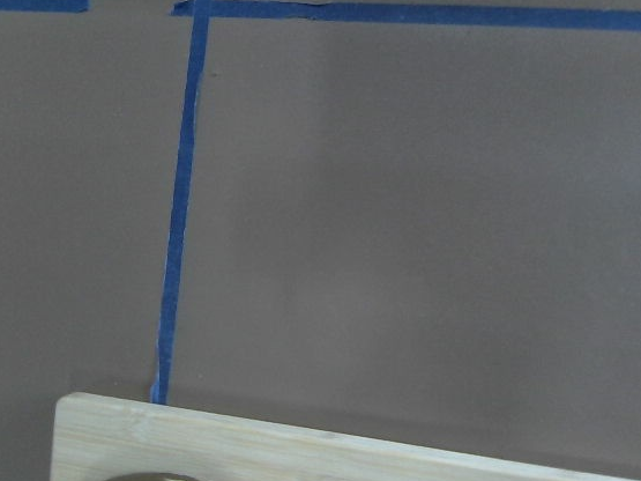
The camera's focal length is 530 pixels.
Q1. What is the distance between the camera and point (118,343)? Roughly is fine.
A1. approximately 0.32 m

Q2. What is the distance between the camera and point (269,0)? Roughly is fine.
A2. approximately 0.30 m

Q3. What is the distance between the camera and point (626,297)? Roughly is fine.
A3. approximately 0.26 m

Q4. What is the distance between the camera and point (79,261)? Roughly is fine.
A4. approximately 0.32 m

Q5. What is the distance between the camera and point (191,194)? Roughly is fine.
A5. approximately 0.31 m

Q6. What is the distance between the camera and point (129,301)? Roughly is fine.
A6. approximately 0.32 m

